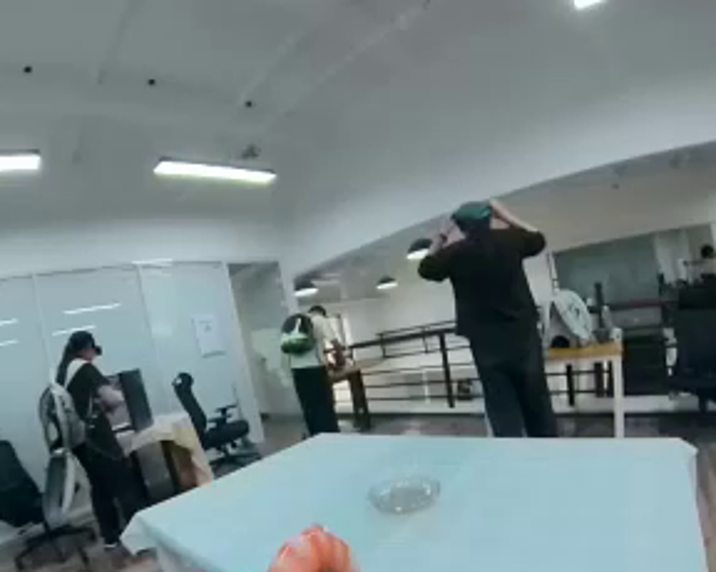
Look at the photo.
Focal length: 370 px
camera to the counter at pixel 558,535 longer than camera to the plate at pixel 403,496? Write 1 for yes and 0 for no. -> 0
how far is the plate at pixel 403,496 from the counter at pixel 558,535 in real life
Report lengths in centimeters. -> About 33.1 centimeters.
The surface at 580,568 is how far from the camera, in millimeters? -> Somewhere near 391 millimeters.
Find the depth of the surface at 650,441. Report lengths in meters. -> Close to 0.742 meters.
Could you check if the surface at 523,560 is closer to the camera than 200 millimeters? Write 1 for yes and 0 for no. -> 0
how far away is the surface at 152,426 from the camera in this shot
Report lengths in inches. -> Somewhere near 95.0 inches.
